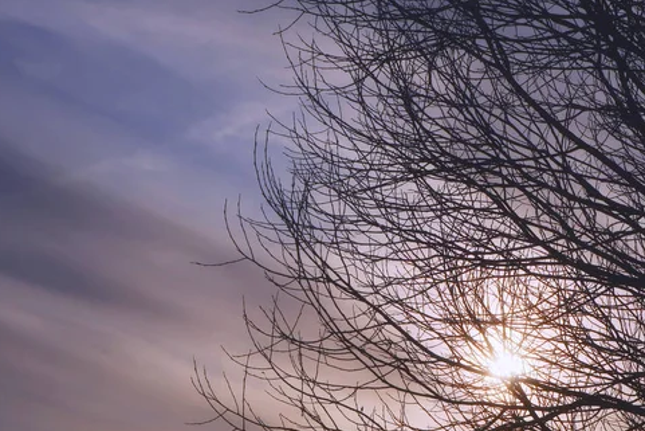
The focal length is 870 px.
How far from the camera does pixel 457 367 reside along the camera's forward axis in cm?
450

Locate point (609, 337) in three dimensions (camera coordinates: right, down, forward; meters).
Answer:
(1.44, 0.61, 4.31)

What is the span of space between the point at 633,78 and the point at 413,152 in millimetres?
1158

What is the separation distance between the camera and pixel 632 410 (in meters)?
3.89

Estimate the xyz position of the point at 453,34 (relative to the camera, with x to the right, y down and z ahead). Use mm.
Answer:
(673, -926, 4466)

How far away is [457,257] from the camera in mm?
4391

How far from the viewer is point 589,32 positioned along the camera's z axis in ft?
14.1

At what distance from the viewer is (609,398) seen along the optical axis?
4040mm

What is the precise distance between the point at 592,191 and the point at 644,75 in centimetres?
71

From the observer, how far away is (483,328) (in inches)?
177

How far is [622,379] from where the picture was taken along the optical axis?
406 centimetres

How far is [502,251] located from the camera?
435 centimetres

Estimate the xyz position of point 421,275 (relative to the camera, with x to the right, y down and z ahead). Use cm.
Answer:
(52, 32, 455)

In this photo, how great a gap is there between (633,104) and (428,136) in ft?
3.35

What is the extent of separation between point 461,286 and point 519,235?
41 cm

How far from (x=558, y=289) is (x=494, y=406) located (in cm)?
67

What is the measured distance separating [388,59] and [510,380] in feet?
6.06

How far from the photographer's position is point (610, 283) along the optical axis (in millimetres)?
4125
